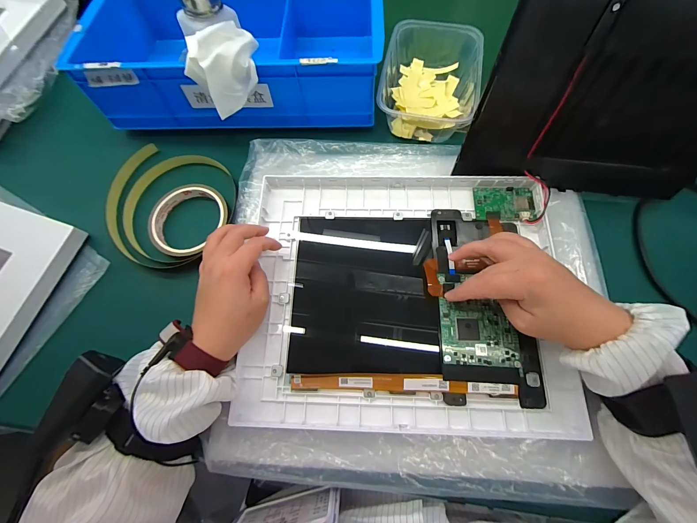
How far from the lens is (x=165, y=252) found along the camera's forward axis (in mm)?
341

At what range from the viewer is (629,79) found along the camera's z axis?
253 mm

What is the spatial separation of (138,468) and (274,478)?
105 millimetres

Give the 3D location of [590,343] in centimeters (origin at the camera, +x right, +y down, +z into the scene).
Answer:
(17.9, 6.1, 22.8)

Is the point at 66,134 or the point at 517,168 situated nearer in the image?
the point at 517,168

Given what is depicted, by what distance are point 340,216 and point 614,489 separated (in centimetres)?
34.5

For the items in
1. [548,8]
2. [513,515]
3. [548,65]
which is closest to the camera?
[548,8]

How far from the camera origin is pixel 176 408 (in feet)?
0.710

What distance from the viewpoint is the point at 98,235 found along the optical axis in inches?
14.49

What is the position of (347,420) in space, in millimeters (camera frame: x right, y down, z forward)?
(-1, 141, 274)

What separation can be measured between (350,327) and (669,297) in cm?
97.1

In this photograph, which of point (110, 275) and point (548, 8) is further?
point (110, 275)

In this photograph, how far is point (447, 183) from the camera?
34.4cm

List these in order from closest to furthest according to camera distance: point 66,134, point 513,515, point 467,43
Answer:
1. point 513,515
2. point 467,43
3. point 66,134

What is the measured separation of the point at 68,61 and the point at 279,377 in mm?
405

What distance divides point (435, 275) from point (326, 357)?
984 mm

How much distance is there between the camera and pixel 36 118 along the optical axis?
0.422m

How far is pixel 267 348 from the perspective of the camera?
0.981 feet

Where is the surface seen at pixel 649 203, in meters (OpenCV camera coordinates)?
(0.345, -0.066, 0.353)

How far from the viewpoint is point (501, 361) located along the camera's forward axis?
27.8 centimetres

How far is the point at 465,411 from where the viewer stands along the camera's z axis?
10.75 inches

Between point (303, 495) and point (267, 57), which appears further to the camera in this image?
point (267, 57)

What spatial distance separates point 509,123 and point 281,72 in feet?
0.775
